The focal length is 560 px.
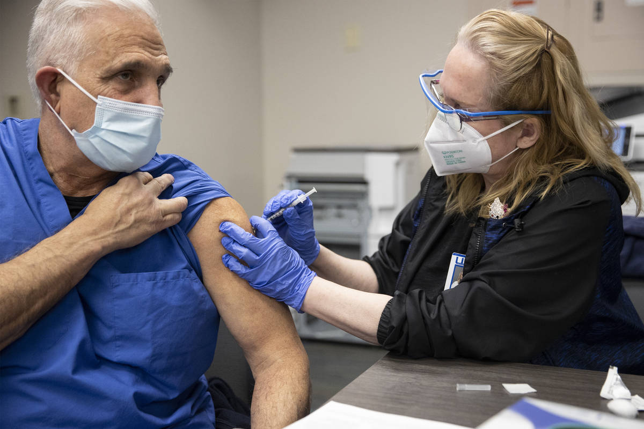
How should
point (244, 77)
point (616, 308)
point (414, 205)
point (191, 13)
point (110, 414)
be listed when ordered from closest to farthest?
point (110, 414), point (616, 308), point (414, 205), point (191, 13), point (244, 77)

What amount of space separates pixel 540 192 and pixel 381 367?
0.54 metres

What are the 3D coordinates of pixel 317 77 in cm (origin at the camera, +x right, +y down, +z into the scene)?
(-4, -107, 437)

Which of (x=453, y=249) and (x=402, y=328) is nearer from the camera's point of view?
(x=402, y=328)

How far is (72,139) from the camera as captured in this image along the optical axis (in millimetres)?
1132

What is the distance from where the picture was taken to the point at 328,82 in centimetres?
434

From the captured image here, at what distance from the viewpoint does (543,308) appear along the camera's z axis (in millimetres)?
1133

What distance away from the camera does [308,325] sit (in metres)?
3.74

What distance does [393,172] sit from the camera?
336 centimetres

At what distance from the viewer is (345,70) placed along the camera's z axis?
427 cm

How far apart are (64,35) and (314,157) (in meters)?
2.47

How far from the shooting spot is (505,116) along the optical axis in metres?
1.33

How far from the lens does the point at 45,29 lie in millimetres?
1102

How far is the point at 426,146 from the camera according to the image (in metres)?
1.46

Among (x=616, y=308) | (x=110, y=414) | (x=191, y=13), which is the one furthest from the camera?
(x=191, y=13)

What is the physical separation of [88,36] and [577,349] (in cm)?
124

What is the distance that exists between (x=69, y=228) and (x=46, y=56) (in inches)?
14.0

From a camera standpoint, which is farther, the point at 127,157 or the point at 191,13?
the point at 191,13

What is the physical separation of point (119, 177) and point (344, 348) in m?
2.58

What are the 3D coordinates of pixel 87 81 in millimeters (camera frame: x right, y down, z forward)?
(-453, -257, 1078)

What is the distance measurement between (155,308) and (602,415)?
2.55 feet

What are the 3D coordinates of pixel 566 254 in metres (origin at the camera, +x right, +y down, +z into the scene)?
(0.51, 0.08, 1.15)
